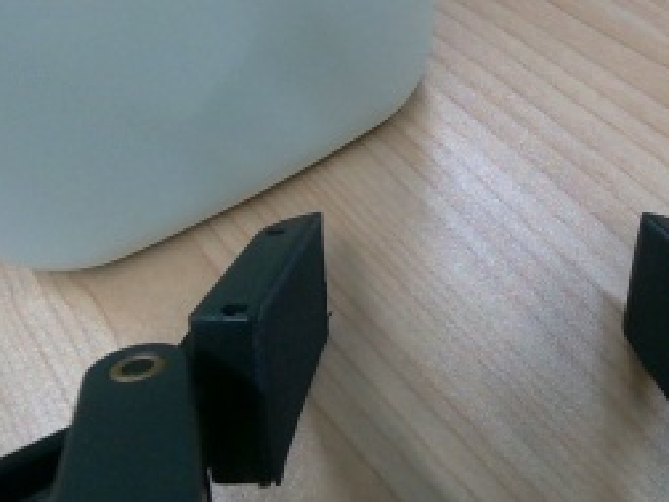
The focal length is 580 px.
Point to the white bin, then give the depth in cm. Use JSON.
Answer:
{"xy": [123, 62], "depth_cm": 7.4}

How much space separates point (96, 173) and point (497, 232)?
0.239 feet

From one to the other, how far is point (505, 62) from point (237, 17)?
83 millimetres

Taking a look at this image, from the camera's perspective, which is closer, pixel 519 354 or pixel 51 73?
pixel 51 73

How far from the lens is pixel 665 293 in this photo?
0.251 feet

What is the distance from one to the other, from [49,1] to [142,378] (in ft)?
0.136

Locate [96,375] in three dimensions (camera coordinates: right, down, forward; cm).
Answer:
(-2.5, 1.3, 6.7)

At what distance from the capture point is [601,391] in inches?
3.84

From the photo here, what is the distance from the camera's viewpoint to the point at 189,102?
0.276 ft

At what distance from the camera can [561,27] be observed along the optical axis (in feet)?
0.457

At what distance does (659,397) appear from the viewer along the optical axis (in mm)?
95

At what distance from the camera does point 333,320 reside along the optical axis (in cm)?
11.3

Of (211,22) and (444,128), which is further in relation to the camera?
(444,128)

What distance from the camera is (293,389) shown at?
0.261 ft

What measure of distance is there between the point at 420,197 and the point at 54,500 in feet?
0.287

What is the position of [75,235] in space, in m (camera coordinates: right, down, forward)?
(-0.039, -0.003, 0.096)

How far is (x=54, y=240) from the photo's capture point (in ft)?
0.313

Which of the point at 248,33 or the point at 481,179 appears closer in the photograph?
the point at 248,33
